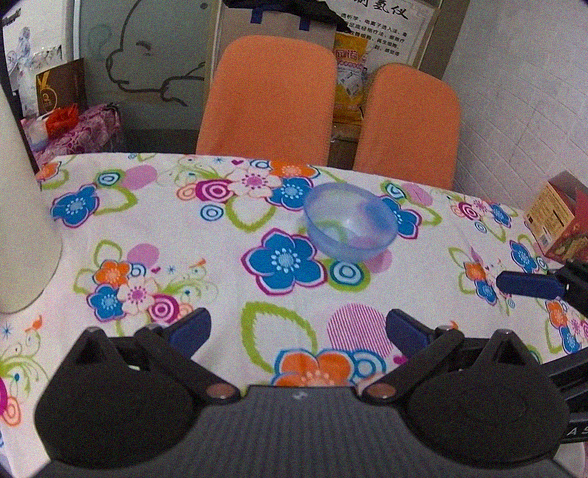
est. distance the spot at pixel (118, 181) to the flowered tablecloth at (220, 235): 180 millimeters
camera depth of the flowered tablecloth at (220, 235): 274 millimeters
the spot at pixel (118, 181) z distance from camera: 298 millimeters
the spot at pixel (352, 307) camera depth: 247 millimeters
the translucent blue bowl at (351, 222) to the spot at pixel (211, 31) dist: 1116 millimeters
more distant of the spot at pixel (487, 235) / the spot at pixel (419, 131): the spot at pixel (419, 131)
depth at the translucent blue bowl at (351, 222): 325 millimeters
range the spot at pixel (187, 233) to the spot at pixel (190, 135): 1210 millimeters
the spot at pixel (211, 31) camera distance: 851 millimeters
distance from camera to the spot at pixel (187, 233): 268 millimeters
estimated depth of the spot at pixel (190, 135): 1243 millimeters
